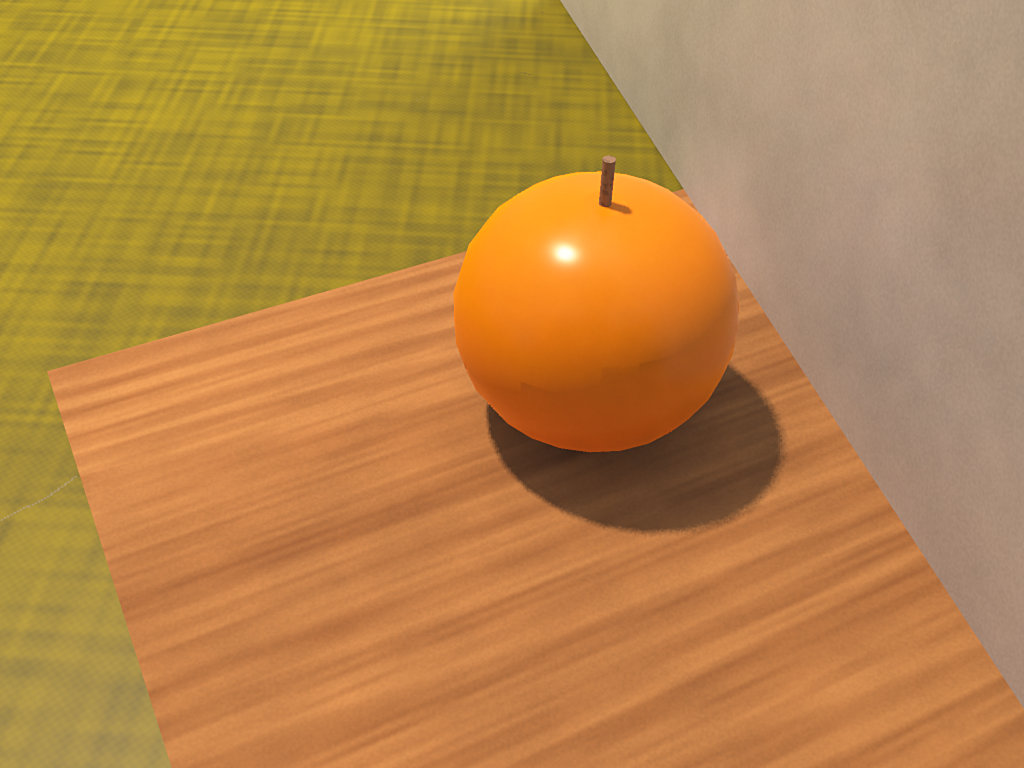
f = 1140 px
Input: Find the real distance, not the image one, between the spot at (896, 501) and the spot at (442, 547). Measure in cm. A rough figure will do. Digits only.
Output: 10
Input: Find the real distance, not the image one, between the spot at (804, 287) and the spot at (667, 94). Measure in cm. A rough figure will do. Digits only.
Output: 9
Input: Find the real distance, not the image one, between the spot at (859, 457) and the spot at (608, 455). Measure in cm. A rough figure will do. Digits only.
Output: 6
